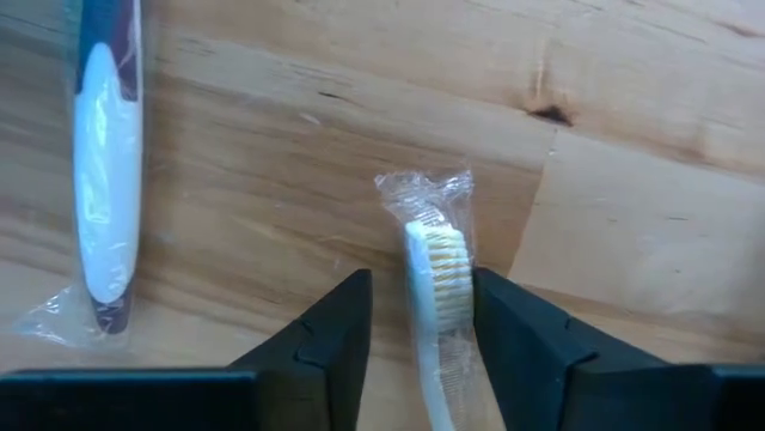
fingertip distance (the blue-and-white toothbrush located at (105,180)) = 0.085 m
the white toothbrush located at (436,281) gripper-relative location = 0.002 m to the right, then 0.004 m up, then 0.006 m back
